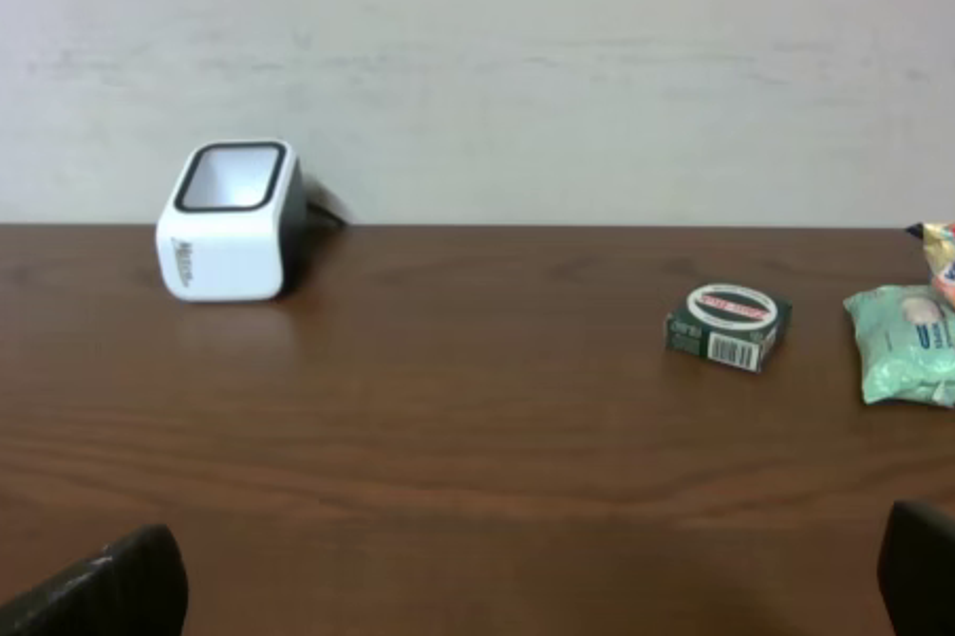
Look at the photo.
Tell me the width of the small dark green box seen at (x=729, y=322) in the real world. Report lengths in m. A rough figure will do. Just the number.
0.07
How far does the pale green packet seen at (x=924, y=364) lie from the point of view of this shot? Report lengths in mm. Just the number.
377
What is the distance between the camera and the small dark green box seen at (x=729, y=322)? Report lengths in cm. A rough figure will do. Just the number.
43
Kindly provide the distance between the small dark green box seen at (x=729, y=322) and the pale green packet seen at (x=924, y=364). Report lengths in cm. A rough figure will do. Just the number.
11
